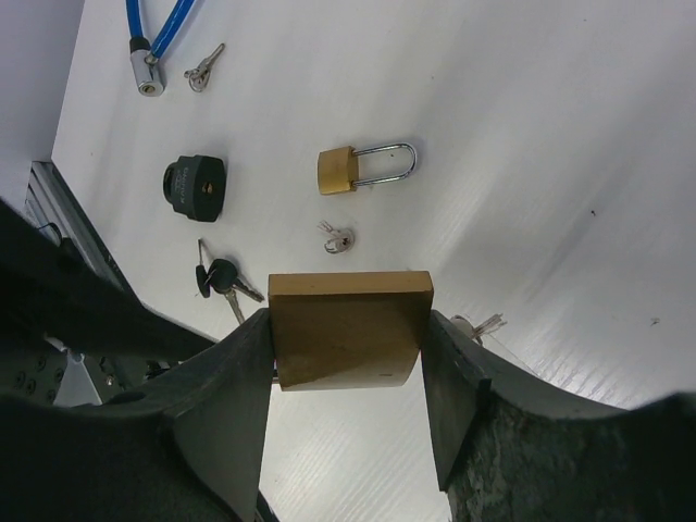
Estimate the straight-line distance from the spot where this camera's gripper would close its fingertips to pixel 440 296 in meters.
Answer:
0.116

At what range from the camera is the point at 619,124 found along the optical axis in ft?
0.641

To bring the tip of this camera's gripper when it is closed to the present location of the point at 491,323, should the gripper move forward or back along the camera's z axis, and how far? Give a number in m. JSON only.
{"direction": "forward", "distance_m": 0.085}

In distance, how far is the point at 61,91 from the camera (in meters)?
0.681

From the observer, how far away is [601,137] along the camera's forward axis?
0.200 metres

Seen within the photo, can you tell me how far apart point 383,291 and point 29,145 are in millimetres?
815

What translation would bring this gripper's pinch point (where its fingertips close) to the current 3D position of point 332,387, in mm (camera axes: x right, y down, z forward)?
(-7, 28, 13)

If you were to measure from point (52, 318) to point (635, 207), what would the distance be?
24.8 centimetres

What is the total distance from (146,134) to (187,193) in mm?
159

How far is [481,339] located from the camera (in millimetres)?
237

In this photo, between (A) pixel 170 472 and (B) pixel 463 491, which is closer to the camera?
(A) pixel 170 472

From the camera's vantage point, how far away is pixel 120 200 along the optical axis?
51.0 cm

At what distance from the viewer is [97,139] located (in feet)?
1.804

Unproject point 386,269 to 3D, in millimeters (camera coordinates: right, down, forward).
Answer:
(22, 2, 276)

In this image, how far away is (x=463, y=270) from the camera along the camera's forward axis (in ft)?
0.799

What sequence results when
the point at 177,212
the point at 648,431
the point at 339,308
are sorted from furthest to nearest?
the point at 177,212, the point at 339,308, the point at 648,431

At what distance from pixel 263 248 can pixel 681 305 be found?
0.900 ft

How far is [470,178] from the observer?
24.0 centimetres

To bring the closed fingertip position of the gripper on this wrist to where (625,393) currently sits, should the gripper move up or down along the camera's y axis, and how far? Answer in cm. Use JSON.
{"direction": "down", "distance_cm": 4.0}

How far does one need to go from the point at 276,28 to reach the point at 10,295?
0.283 m

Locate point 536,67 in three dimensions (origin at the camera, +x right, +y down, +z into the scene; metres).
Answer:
(0.095, -0.102, 0.218)

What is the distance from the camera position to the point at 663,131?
0.608 ft

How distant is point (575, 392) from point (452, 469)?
0.138 m

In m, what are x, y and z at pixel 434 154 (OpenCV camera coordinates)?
(0.049, -0.066, 0.254)

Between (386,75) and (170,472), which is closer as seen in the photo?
(170,472)

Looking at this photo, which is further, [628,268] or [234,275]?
[234,275]

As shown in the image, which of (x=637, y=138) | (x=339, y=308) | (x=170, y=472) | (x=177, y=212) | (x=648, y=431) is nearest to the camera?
(x=648, y=431)
